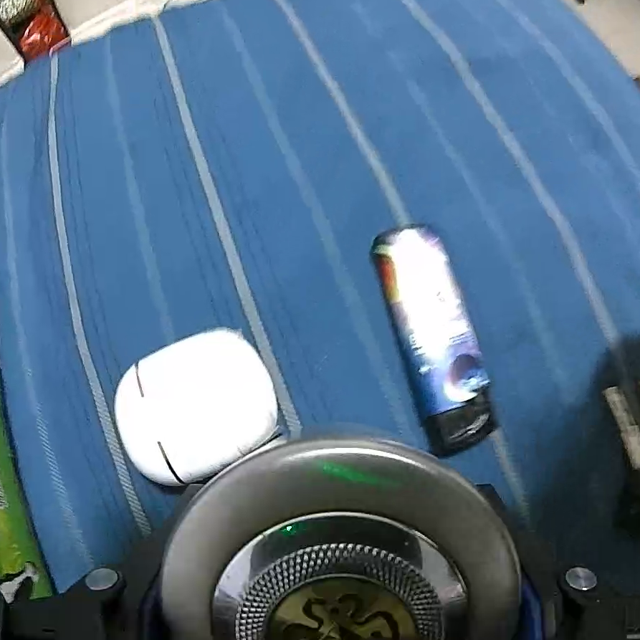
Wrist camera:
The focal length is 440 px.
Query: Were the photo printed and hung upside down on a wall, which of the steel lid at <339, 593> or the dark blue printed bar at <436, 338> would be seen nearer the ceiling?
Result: the steel lid
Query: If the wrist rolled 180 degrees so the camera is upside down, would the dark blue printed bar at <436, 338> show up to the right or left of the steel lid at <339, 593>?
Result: left
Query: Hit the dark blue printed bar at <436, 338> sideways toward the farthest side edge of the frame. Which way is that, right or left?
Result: left
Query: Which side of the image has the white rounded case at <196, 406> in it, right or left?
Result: left
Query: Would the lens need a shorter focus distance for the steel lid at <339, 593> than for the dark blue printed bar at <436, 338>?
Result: yes
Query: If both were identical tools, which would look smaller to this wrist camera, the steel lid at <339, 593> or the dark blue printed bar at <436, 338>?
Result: the dark blue printed bar
